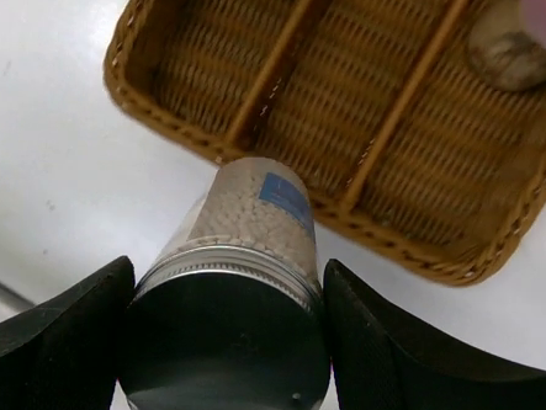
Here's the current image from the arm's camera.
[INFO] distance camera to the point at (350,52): 36cm
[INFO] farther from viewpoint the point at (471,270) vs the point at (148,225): the point at (148,225)
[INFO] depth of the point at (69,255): 40cm
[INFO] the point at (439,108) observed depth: 35cm
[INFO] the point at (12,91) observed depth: 39cm
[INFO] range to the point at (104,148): 39cm
